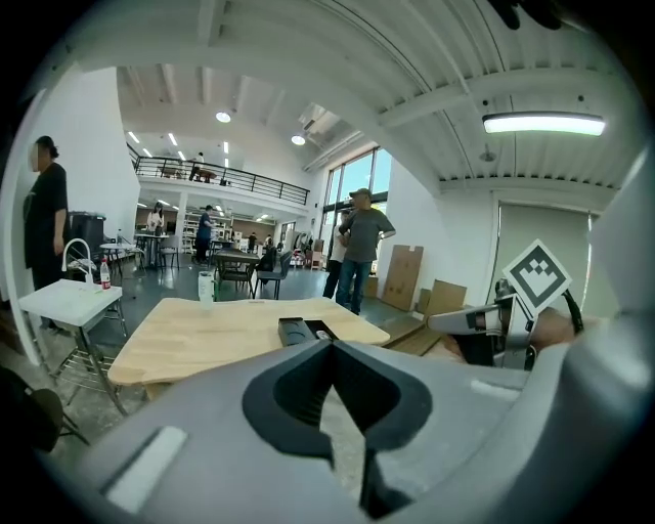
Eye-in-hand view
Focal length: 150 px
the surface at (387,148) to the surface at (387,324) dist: 2.45 m
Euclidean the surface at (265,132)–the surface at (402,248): 6.65 m
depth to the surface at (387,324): 2.20 m
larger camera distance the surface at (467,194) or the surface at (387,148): the surface at (467,194)
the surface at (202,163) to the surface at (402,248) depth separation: 1.23 m
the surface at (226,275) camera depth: 1.92 m
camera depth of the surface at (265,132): 4.80 m
